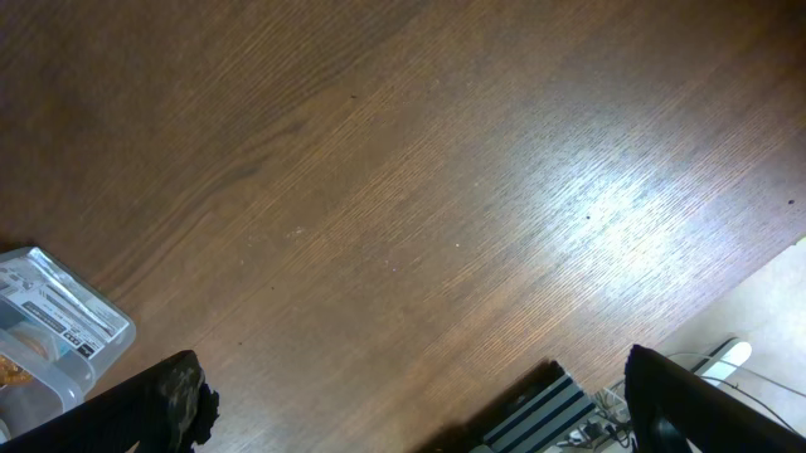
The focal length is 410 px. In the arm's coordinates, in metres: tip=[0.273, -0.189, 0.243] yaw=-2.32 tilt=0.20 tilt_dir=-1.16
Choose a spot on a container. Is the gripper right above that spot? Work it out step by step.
Container: pixel (68, 332)
Where the gripper would land: (376, 193)
Gap right in the picture ~ -0.225 m
Gap up in the picture ~ -0.090 m
Picture right, in the arm's axes = (cos(yaw), sin(yaw)) = (cos(-2.32), sin(-2.32)) = (-0.681, -0.732)
Picture up, in the arm's axes = (-sin(yaw), cos(yaw)) = (0.732, -0.681)
Move = gap right * picture right + gap up * picture up = -0.225 * (-0.681, -0.732) + (-0.090) * (0.732, -0.681) = (0.087, 0.226) m
New position = tip + move = (0.273, -0.189) + (0.087, 0.226) = (0.360, 0.037) m
Distance to move = sqrt(0.087**2 + 0.226**2) = 0.242 m
Lined up (within 0.02 m)? 0.242 >= 0.02, so no
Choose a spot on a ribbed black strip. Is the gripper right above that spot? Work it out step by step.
Ribbed black strip: pixel (513, 423)
Where the gripper would land: (376, 193)
Gap right in the picture ~ 0.129 m
Gap up in the picture ~ -0.225 m
Picture right, in the arm's axes = (cos(yaw), sin(yaw)) = (cos(-2.32), sin(-2.32)) = (-0.681, -0.732)
Picture up, in the arm's axes = (-sin(yaw), cos(yaw)) = (0.732, -0.681)
Move = gap right * picture right + gap up * picture up = 0.129 * (-0.681, -0.732) + (-0.225) * (0.732, -0.681) = (-0.253, 0.059) m
New position = tip + move = (0.273, -0.189) + (-0.253, 0.059) = (0.020, -0.130) m
Distance to move = sqrt((-0.253)**2 + 0.059**2) = 0.260 m
Lined up (within 0.02 m)? 0.260 >= 0.02, so no
